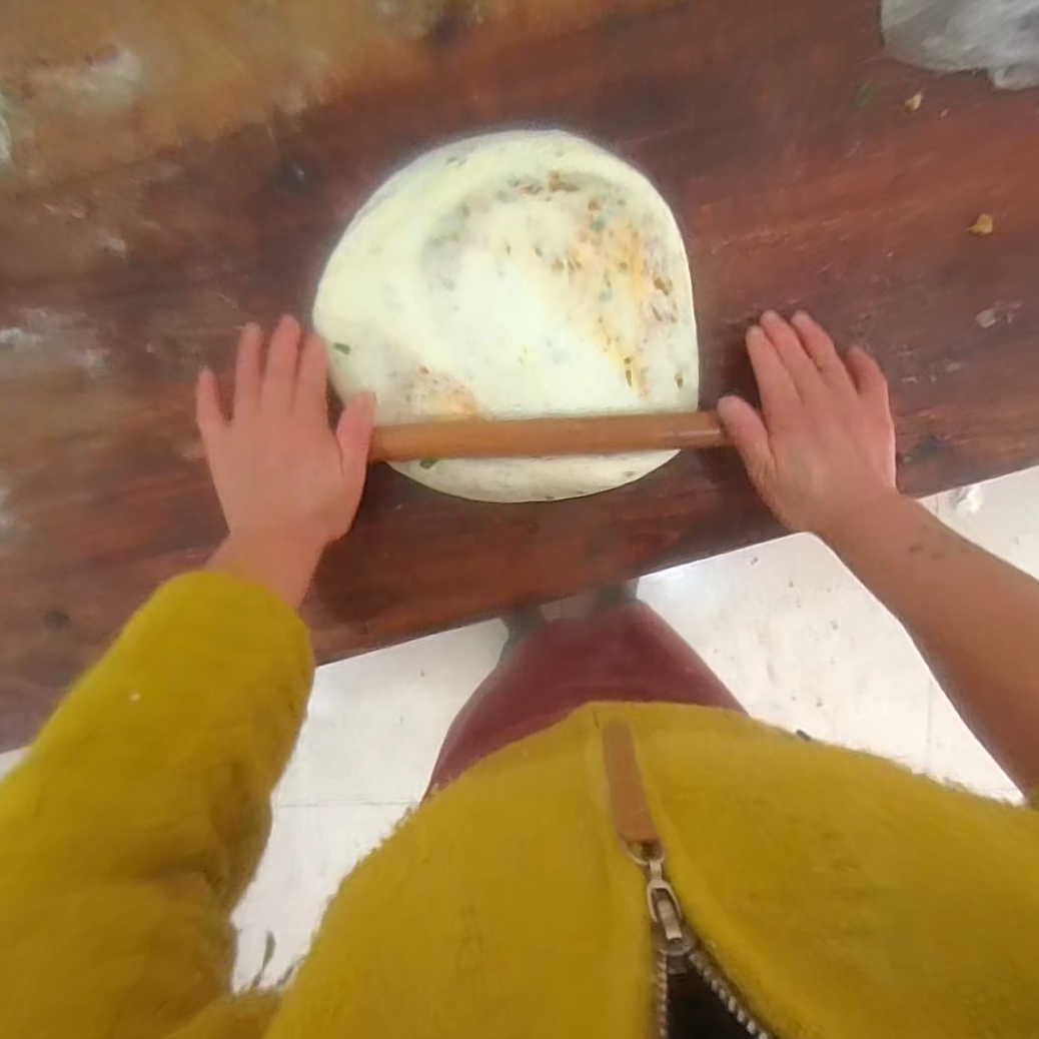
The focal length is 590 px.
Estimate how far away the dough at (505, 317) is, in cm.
42.5
